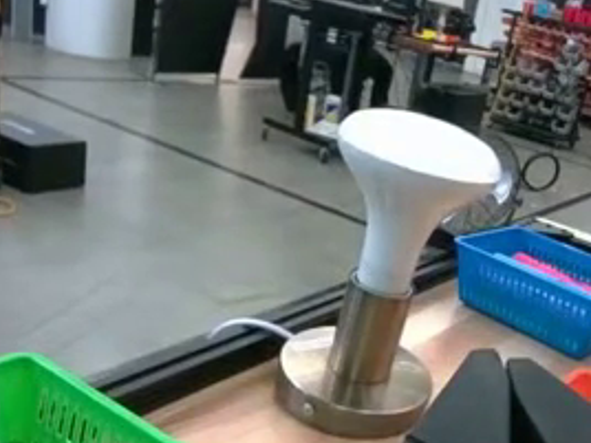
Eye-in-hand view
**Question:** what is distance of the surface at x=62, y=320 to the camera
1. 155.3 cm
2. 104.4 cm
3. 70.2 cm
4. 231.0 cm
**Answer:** 1

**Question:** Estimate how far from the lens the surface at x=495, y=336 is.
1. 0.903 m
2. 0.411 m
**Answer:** 2

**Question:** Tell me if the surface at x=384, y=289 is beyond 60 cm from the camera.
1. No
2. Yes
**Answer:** 1

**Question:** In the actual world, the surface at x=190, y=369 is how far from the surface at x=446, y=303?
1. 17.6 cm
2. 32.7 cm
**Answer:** 1

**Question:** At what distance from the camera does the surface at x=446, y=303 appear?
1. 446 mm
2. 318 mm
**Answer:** 1

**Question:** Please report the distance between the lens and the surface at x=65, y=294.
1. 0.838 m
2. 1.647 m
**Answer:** 2

